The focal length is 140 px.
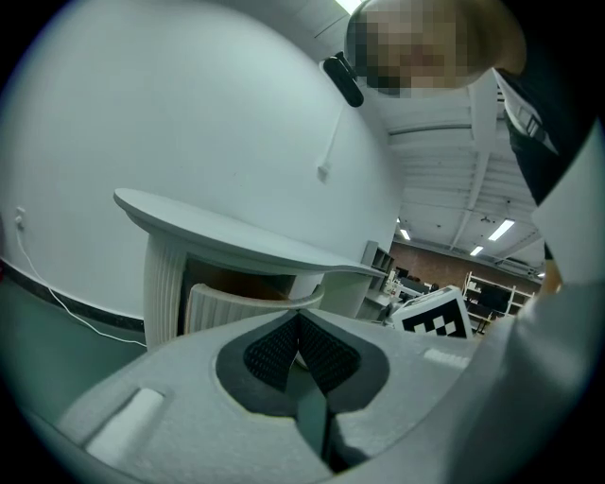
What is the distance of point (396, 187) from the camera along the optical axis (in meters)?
2.03

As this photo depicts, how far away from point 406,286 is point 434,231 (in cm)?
262.0

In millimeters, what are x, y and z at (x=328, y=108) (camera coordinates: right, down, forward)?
(220, -1074, 901)

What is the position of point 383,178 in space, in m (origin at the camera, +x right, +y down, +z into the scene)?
(1.093, -0.827, 1.661)

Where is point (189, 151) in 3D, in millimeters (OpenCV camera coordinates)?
(-520, -411, 497)

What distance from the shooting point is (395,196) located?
6.750 feet

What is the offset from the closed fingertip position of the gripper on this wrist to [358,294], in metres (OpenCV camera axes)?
(0.316, 0.255, 0.633)

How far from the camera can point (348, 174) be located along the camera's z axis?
1.20 m

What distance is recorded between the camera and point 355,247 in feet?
4.99

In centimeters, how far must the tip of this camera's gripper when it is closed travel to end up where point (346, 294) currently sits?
72.1

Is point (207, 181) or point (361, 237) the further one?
point (361, 237)

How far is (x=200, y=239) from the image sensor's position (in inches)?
3.80

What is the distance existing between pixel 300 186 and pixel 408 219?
5198 mm

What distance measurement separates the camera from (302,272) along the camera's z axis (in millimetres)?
165

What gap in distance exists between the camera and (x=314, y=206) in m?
1.03

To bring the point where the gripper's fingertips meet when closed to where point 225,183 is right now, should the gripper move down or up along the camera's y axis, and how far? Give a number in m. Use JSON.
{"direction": "up", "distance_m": 0.337}

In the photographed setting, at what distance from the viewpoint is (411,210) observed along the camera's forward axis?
12.149 ft

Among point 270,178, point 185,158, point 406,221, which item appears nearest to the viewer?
point 185,158

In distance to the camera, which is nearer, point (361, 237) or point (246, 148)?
point (246, 148)

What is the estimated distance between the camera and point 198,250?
0.10 meters

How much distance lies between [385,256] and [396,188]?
1.18m

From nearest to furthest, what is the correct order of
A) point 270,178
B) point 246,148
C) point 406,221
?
point 246,148
point 270,178
point 406,221

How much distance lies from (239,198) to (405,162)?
2.87 m

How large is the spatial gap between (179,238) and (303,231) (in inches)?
36.81

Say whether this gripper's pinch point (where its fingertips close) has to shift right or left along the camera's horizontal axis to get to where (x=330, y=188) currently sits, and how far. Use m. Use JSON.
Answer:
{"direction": "right", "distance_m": 0.224}

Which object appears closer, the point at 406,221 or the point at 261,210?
the point at 261,210

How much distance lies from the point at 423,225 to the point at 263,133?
19.027ft
